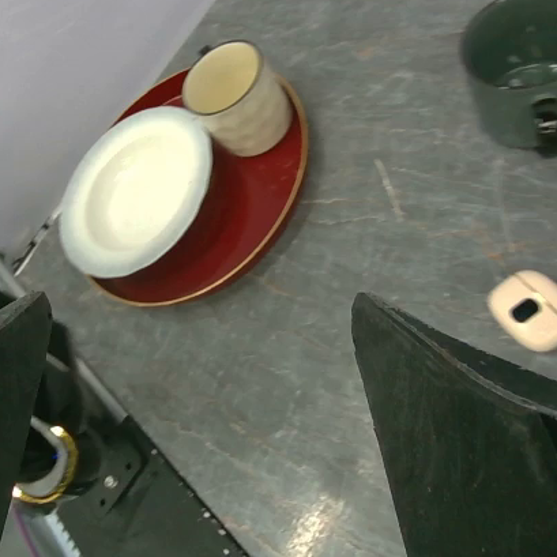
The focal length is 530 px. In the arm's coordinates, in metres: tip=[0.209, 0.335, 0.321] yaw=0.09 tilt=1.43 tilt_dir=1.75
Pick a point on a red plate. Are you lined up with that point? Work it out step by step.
Red plate: at (251, 196)
Spot straight below the gripper: (423, 448)
Offset right in the picture ≈ -0.117 m
Offset up in the picture ≈ 0.252 m
Picture right, in the arm's axes = (cos(yaw), sin(yaw)) = (cos(0.09), sin(0.09)) = (0.996, 0.090)
Picture up, in the arm's axes = (-sin(yaw), cos(yaw)) = (-0.090, 0.996)
Move = offset right * picture right + offset up * picture up = -0.117 * (0.996, 0.090) + 0.252 * (-0.090, 0.996) = (-0.139, 0.240) m
New position = tip + move = (0.209, 0.335) + (-0.139, 0.240) = (0.070, 0.575) m
Distance to move = sqrt((-0.139)^2 + 0.240^2) = 0.277 m
Lined up (within 0.02 m)? 0.277 >= 0.02, so no
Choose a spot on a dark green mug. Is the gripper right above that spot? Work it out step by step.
Dark green mug: at (531, 46)
Spot straight below the gripper: (423, 448)
Offset right in the picture ≈ 0.149 m
Offset up in the picture ≈ 0.274 m
Picture right, in the arm's axes = (cos(yaw), sin(yaw)) = (cos(0.09), sin(0.09)) = (0.996, 0.090)
Picture up, in the arm's axes = (-sin(yaw), cos(yaw)) = (-0.090, 0.996)
Move = offset right * picture right + offset up * picture up = 0.149 * (0.996, 0.090) + 0.274 * (-0.090, 0.996) = (0.124, 0.286) m
New position = tip + move = (0.209, 0.335) + (0.124, 0.286) = (0.333, 0.621) m
Distance to move = sqrt(0.124^2 + 0.286^2) = 0.312 m
Lined up (within 0.02 m)? 0.312 >= 0.02, so no
